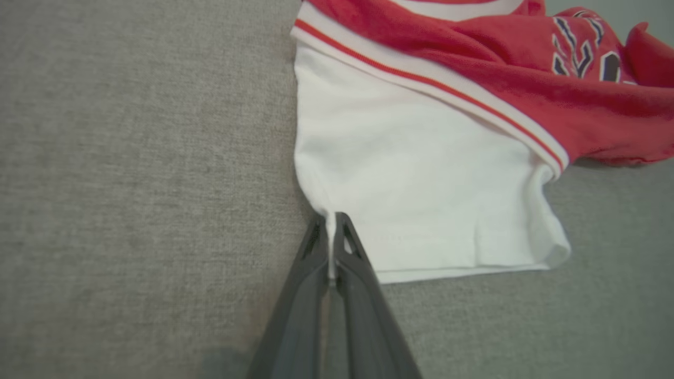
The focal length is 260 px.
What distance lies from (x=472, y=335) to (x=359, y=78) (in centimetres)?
12.9

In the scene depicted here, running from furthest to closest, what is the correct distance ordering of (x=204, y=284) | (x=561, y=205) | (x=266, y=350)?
(x=561, y=205) → (x=204, y=284) → (x=266, y=350)

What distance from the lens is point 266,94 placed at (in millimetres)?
117

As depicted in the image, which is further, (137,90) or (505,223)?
(505,223)

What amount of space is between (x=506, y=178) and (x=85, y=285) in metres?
0.173

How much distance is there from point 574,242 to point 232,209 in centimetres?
18.0

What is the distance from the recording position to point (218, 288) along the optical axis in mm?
81

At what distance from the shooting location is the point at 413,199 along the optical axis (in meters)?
0.114

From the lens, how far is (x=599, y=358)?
119 mm

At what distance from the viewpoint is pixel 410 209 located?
0.113 metres

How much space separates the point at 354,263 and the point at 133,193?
7.7cm

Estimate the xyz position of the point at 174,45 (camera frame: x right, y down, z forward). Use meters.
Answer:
(-0.076, -0.072, 0.116)

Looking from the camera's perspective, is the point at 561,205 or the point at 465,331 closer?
the point at 465,331

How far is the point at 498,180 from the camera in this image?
0.416ft

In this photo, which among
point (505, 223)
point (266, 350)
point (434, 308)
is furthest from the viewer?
point (505, 223)

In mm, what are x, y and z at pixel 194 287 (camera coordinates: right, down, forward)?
(-45, 28, 80)

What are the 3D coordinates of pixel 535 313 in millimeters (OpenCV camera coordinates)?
(92, 53, 116)

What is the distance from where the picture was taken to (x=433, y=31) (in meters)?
0.131

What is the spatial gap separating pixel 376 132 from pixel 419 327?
8.4 centimetres

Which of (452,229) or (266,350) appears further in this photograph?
(452,229)

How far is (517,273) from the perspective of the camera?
121 mm

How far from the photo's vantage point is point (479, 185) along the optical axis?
124mm

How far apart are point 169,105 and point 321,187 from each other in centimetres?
7.0
